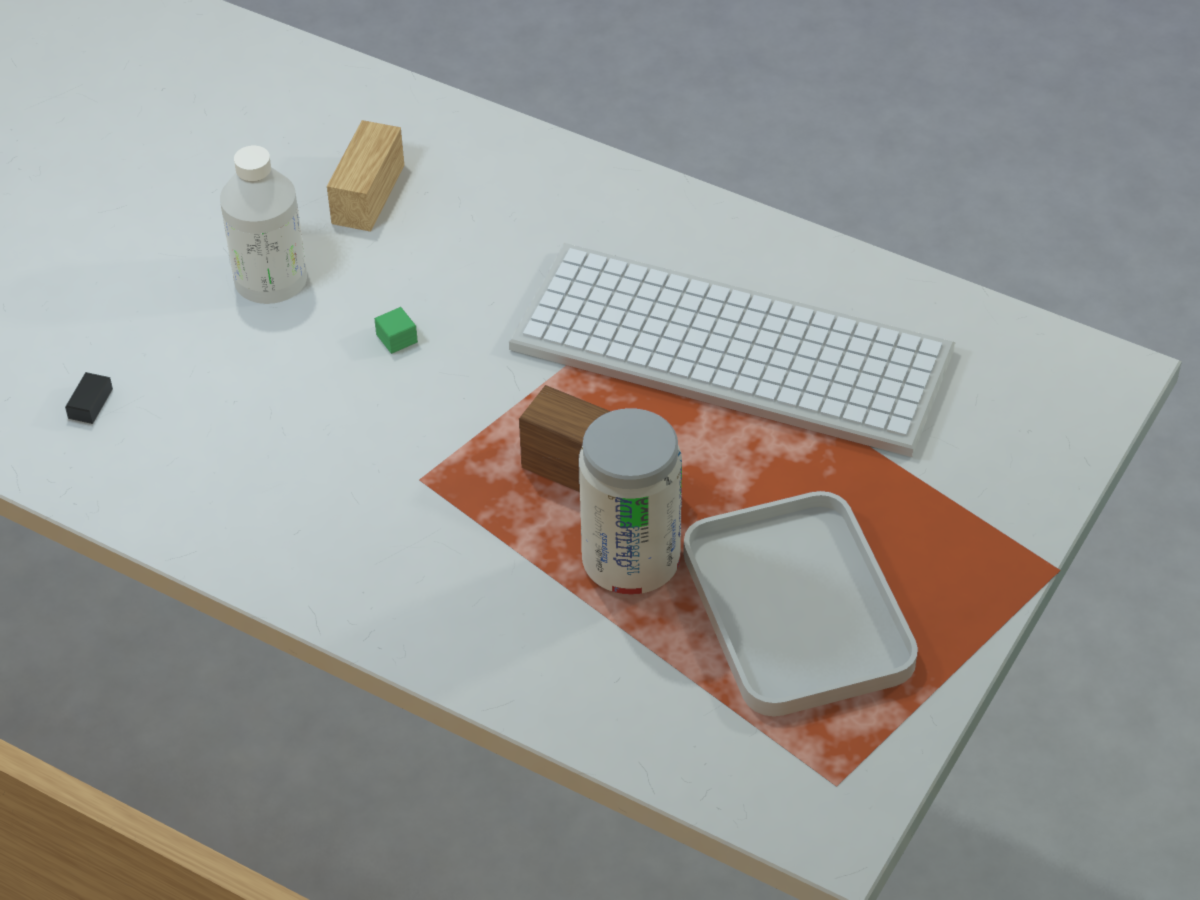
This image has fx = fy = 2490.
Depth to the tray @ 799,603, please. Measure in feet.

6.4 ft.

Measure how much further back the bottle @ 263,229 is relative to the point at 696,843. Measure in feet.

0.9 ft.

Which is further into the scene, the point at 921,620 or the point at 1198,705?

The point at 1198,705.

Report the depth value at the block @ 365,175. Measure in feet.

7.3 ft.

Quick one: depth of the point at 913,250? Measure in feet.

10.9 ft.

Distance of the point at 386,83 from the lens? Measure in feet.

7.8 ft.

